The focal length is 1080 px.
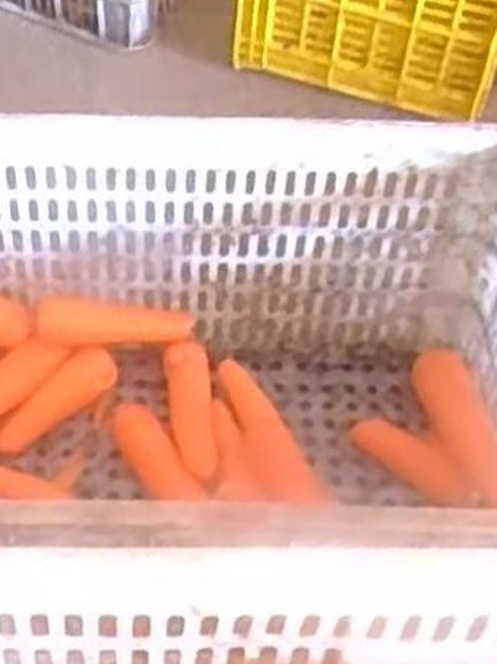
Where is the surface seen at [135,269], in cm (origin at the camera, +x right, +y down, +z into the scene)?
(-10.1, -5.6, 95.7)

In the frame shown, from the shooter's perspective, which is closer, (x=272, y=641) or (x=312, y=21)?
(x=272, y=641)

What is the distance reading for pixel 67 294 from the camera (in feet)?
3.19

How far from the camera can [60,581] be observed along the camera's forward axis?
1.815 ft

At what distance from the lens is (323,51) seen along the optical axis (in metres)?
1.25

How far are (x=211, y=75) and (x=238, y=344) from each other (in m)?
0.44

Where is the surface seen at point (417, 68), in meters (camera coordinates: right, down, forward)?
(0.192, -0.301, 1.227)

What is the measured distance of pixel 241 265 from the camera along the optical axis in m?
0.95

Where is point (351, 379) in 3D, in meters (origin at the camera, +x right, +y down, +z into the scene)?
(0.095, 0.043, 1.034)

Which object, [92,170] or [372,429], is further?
[372,429]

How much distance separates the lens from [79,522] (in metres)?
0.61

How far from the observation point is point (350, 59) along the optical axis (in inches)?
49.09

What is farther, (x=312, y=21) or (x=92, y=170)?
(x=312, y=21)

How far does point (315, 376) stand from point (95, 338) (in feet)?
0.69

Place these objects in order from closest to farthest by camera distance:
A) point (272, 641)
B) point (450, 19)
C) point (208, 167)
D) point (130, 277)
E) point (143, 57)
point (272, 641), point (208, 167), point (130, 277), point (450, 19), point (143, 57)

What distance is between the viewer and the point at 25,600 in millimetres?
558

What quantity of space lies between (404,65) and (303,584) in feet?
2.64

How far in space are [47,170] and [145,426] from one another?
0.25 meters

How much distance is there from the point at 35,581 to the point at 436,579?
20.3 centimetres

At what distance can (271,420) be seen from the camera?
919 mm

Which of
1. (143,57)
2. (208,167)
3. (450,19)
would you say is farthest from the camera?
(143,57)

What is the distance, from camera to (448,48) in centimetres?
119.4

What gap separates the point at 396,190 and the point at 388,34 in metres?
0.39
